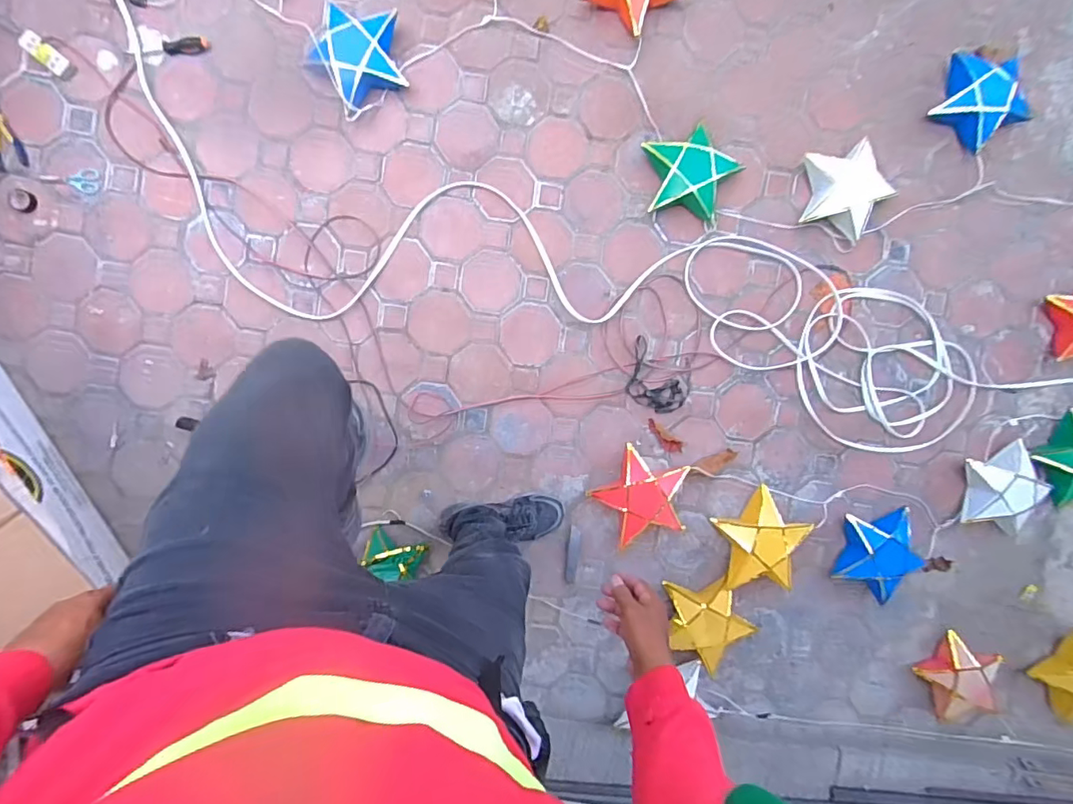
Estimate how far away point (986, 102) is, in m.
1.169
